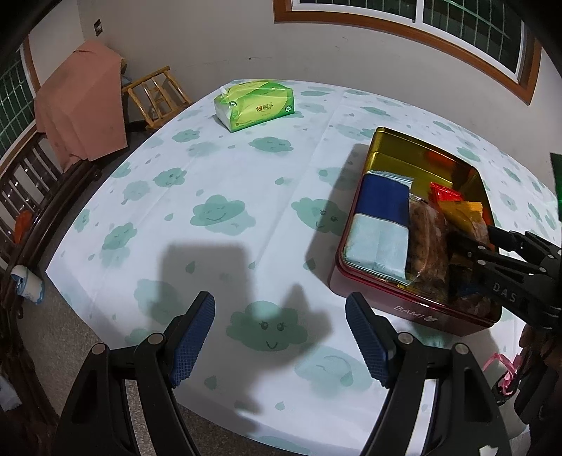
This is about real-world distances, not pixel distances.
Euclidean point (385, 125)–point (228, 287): 0.407 m
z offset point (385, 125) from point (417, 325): 0.192 m
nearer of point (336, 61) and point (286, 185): point (286, 185)
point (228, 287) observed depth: 0.196 m
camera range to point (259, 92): 0.326 m
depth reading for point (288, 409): 0.134 m
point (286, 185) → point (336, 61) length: 1.104 m
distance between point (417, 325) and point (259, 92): 0.416 m
